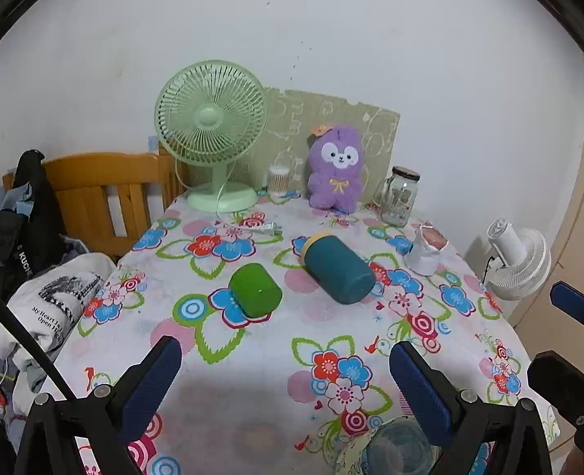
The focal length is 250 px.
Q1. When you look at this photo, can you tell me which of the two, the teal cup at (338, 268) or the white paper-wrapped cup at (428, 253), is positioned farther away from the camera that took it?
A1. the white paper-wrapped cup

Q2. Assess if the purple plush at (336, 166) is at a larger distance from the camera than the floral table at (241, 389).
A2. yes

Q3. What depth would a depth sensor at the camera report for the spot at (303, 173)?
A3. around 67.9 centimetres

Q4. Let me know whether the small swab pot at (278, 180) is farther from the camera than 100 centimetres.
A4. no

Q5. Determine the distance from the green desk fan at (211, 133) to the floral table at (241, 389).
A5. around 41.0 centimetres

Q6. Camera distance of the green cup at (255, 290)?
A6. around 27.4 centimetres

Q7. Determine whether the green desk fan at (211, 133) is positioned at a distance of less than 100 centimetres from the camera.
A7. yes

Q8. Order the spot at (334, 366) and the spot at (308, 197) by distance to the camera: which is closest?
A8. the spot at (334, 366)

